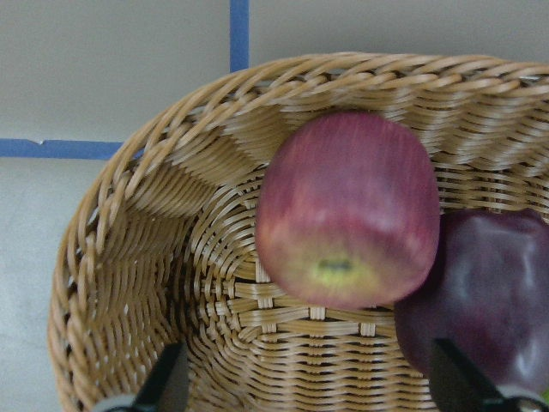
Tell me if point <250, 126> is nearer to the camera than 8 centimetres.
no
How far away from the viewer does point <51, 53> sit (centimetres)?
21 centimetres
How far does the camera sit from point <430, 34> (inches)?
9 inches
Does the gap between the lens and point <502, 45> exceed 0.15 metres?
yes
